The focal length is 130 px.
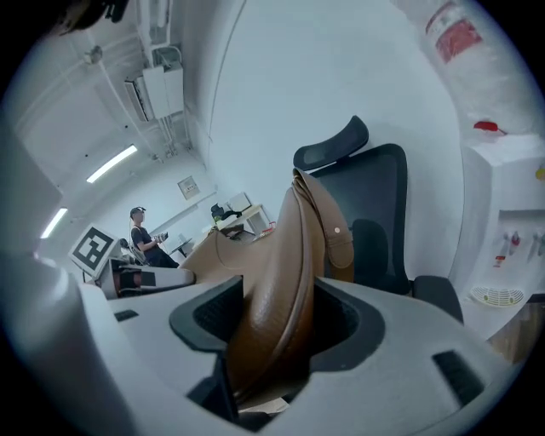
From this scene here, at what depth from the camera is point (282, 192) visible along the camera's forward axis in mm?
1134

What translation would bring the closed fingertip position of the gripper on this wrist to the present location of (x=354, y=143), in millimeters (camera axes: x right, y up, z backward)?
(297, 306, -276)

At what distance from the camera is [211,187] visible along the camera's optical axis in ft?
11.799

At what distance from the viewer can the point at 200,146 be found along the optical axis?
2.655 m

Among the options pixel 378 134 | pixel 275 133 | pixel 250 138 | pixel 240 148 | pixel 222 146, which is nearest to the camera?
pixel 378 134

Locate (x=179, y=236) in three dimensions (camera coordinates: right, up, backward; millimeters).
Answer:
(-2582, -612, -3041)

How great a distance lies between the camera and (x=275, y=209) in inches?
55.81

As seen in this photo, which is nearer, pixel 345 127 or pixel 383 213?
pixel 383 213

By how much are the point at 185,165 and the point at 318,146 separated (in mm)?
4033

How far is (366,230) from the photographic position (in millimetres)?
421

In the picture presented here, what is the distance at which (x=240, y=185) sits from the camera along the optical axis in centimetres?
191.0

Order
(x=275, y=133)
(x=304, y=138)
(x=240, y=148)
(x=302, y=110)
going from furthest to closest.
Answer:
(x=240, y=148) → (x=275, y=133) → (x=304, y=138) → (x=302, y=110)

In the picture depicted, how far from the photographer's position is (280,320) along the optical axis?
6.9 cm

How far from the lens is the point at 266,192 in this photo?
1386mm

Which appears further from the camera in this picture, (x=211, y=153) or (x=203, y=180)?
(x=203, y=180)

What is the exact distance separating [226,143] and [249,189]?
69.0cm

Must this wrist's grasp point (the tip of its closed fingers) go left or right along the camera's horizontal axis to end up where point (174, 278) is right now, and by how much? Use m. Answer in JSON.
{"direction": "left", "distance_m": 0.121}

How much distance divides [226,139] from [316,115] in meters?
1.307

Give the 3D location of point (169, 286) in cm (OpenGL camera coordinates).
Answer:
(-12.8, -9.0, -12.1)

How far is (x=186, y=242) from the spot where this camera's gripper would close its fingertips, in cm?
380.9

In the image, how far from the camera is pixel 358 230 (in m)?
0.446

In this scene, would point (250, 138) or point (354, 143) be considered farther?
point (250, 138)

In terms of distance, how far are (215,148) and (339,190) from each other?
2184 mm

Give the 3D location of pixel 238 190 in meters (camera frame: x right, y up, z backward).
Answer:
(-0.584, 0.400, -2.109)

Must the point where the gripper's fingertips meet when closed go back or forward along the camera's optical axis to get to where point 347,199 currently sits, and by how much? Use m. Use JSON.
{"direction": "forward", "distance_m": 0.388}

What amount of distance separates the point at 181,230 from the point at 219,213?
1.211m

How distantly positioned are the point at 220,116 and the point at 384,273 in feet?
6.300
